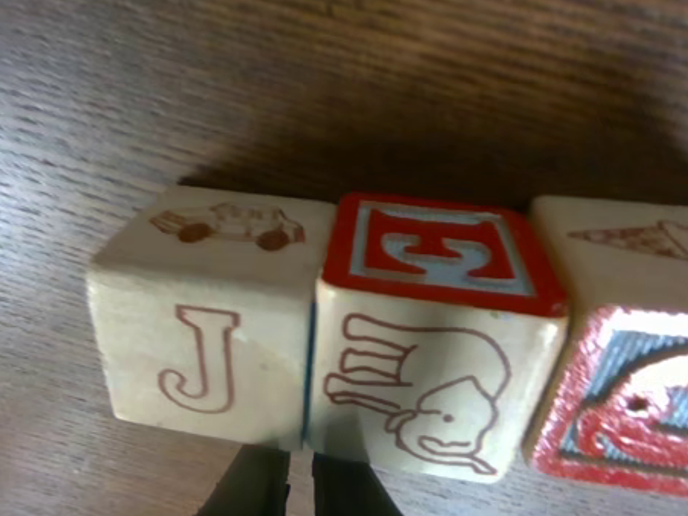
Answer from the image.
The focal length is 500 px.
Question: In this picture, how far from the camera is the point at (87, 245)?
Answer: Its depth is about 9.6 cm.

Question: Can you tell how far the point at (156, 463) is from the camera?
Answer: Depth: 13.0 cm.

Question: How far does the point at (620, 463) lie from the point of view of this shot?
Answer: Maybe 6.7 cm.

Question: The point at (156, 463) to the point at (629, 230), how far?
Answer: Around 12.4 cm.

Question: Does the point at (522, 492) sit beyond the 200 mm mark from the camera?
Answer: no

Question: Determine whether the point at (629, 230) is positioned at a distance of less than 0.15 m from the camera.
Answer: yes

